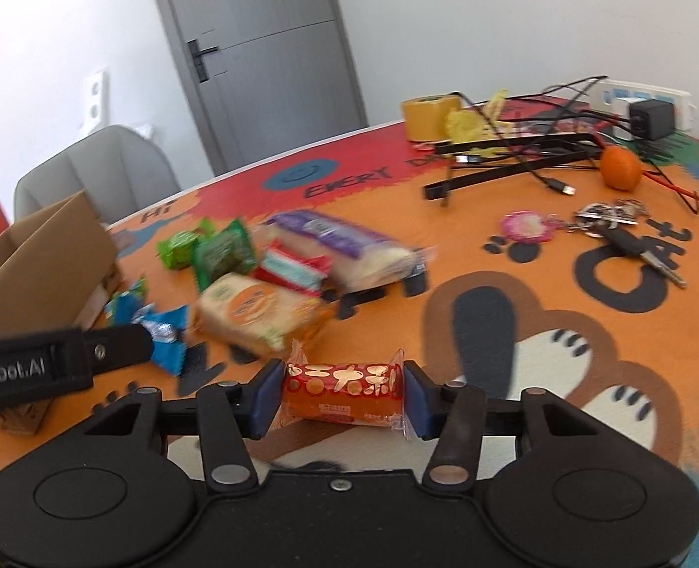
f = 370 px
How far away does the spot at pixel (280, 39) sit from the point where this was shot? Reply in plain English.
Close to 1568 mm.
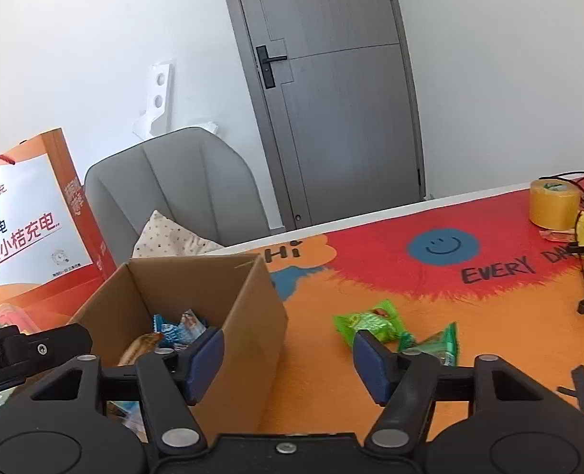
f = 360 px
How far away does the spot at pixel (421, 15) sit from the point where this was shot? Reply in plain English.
Close to 1374 mm.
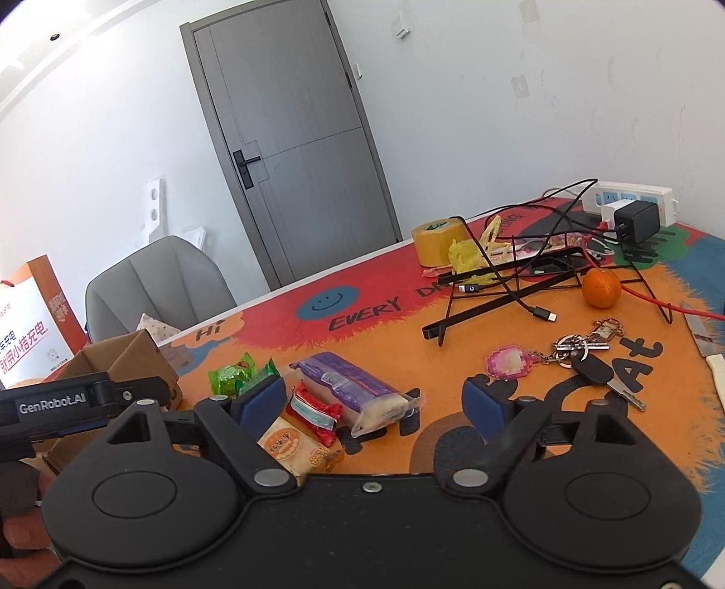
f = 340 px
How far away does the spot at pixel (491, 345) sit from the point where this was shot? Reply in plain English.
Close to 297 mm.
